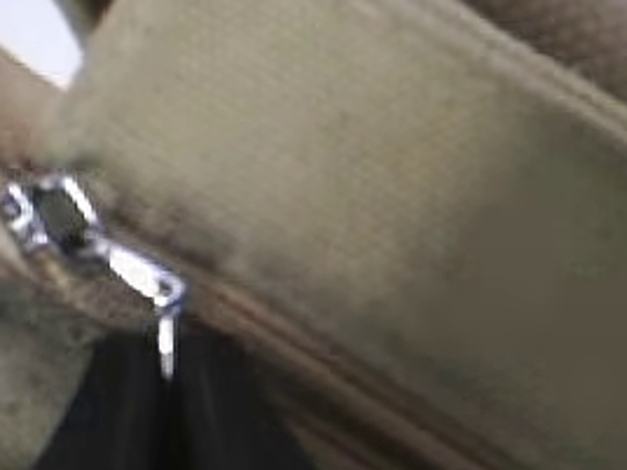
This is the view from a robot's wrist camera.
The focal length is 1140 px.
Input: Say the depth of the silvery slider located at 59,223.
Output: about 4.5in
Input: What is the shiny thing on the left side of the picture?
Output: A metal zipper pull
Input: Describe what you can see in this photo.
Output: A close, blurry view shows khaki or olive fabric with a seam or zipper line running diagonally across it, probably part of a bag. A shiny silvery zipper pull is on the left, and dark gripper fingers reach up from the bottom edge near it.
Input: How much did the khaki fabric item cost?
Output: Can't tell from the photo
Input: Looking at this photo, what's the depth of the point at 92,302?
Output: about 4.6in
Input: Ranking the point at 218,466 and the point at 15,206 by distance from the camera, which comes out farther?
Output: the point at 15,206
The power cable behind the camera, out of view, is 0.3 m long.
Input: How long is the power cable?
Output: 0.3 m
